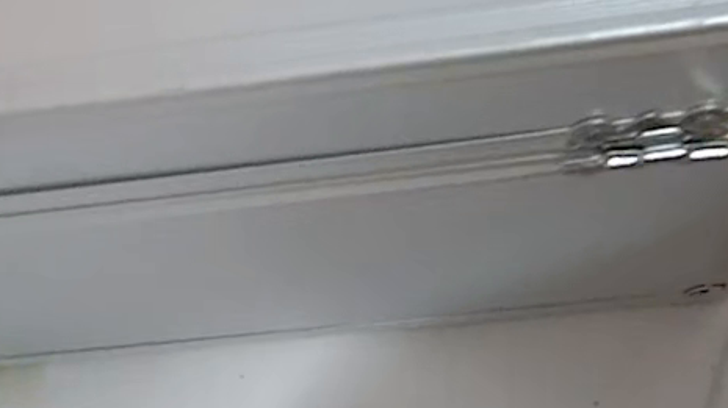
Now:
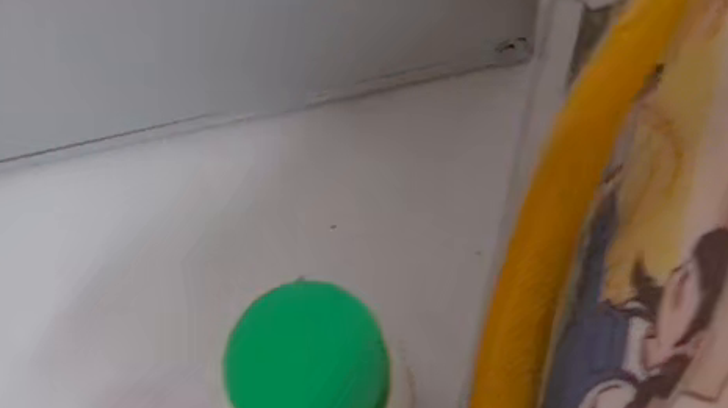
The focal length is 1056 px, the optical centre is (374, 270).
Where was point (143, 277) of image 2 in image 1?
out of view
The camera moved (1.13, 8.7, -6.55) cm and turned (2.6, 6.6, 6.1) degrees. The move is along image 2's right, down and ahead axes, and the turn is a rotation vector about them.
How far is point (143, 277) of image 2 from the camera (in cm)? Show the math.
In image 1: out of view, so can't triangulate
Depth ≈ 37.5 cm
